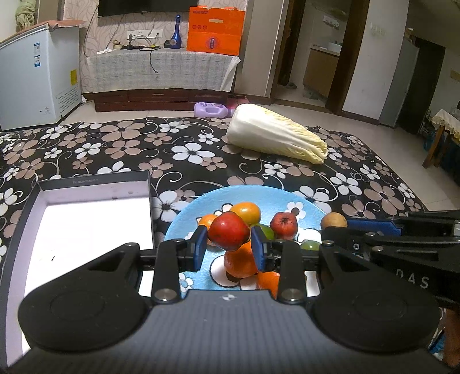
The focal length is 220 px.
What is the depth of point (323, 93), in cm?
277.1
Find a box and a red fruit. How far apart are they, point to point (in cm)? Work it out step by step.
Box: at (214, 29), depth: about 131.3 cm
Red fruit: at (229, 231), depth: about 14.9 cm
Offset across the image: about 117.2 cm
Depth offset = 131.3 - 14.9 = 116.4 cm
Distance = sqrt(offset across the image^2 + depth offset^2) = sqrt(117.2^2 + 116.4^2) = 165.2 cm
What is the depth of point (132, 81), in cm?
145.8
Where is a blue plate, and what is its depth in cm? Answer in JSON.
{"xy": [272, 200], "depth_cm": 27.6}
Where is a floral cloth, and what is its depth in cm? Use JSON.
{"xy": [189, 157], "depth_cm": 37.0}
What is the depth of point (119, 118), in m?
1.50
